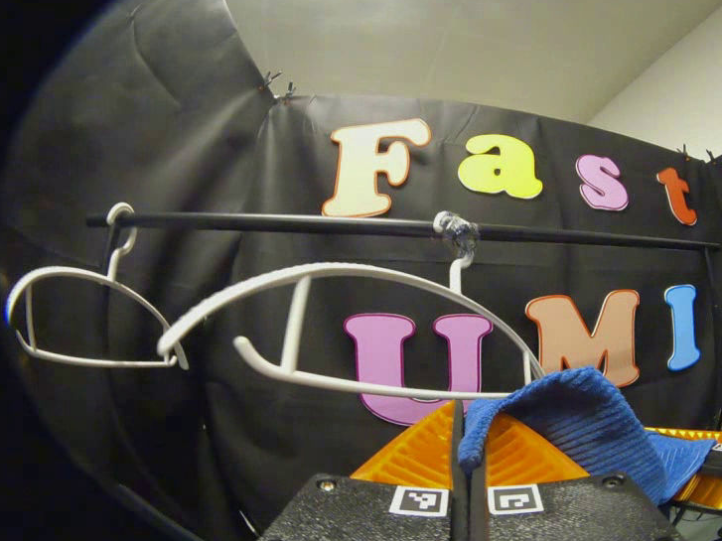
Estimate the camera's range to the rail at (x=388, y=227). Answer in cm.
27.4 cm
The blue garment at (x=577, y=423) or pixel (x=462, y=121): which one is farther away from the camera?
pixel (x=462, y=121)
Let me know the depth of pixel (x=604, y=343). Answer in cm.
53.9 cm
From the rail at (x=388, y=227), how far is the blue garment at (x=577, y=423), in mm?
221 mm
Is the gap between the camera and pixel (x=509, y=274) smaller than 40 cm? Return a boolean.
false
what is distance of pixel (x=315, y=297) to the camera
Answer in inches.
26.7 in
